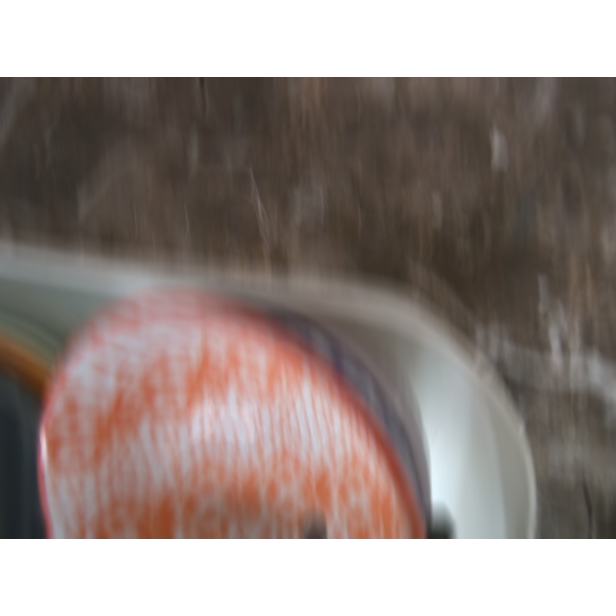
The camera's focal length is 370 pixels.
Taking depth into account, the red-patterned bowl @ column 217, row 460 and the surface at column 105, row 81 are 6.5 inches apart.
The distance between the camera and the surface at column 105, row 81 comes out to 7.5 inches.
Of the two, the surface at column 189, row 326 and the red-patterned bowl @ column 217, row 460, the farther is the red-patterned bowl @ column 217, row 460.
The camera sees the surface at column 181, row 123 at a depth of 7.1 inches.
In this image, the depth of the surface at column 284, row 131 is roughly 6.5 inches.
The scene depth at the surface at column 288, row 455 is 5.7 inches.
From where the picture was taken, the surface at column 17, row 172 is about 8.4 inches away.
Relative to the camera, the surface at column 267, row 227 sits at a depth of 6.8 inches.
